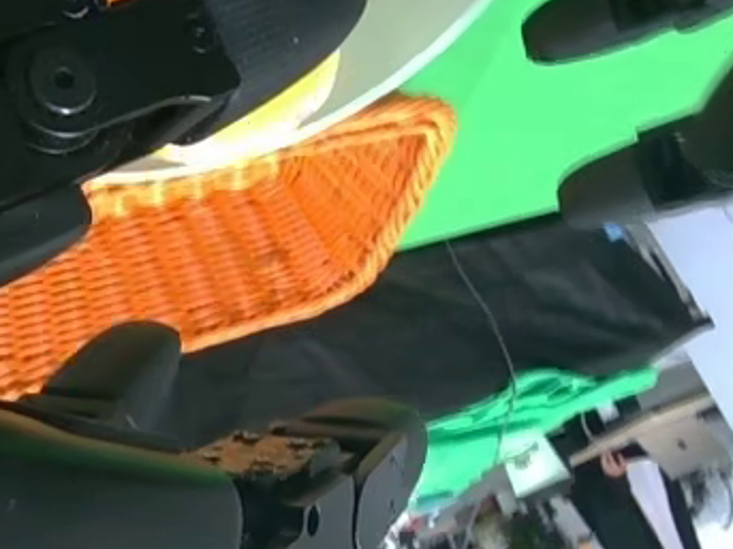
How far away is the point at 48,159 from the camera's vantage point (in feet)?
0.247

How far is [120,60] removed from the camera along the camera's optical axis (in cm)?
8.0

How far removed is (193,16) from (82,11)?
0.013 metres

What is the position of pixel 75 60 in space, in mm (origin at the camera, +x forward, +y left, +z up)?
(77, 28, 20)

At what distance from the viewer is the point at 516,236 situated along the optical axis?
2.879 feet

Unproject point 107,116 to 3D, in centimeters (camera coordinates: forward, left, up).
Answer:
(7.8, 2.5, 1.5)

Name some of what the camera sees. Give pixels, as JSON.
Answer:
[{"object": "person", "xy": [644, 528]}]

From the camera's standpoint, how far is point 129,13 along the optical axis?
0.267 feet

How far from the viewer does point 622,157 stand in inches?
9.97

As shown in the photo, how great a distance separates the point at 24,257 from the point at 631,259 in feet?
2.893

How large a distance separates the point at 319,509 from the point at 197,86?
52 mm

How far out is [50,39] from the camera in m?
0.076

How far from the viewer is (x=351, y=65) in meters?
0.311

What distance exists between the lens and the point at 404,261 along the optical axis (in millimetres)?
853
